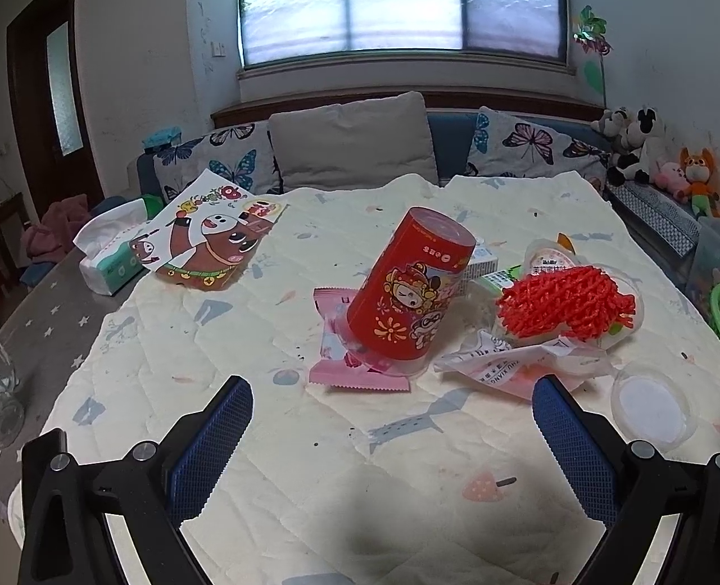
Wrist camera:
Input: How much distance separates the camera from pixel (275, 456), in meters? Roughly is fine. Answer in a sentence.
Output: In camera coordinates, pixel (275, 456) has a depth of 0.24 meters.
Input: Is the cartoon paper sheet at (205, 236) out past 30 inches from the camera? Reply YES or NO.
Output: NO
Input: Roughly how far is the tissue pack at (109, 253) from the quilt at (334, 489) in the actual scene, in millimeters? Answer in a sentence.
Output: The tissue pack at (109, 253) and the quilt at (334, 489) sit about 481 millimeters from each other.
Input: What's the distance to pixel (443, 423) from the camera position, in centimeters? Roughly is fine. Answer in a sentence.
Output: Seen from the camera, pixel (443, 423) lies at a depth of 25 centimeters.
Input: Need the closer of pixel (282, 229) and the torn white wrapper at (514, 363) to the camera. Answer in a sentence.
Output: Pixel (282, 229) and the torn white wrapper at (514, 363) differ in depth, and the closer of them is the torn white wrapper at (514, 363).
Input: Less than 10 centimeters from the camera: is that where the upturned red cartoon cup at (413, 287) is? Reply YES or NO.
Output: NO
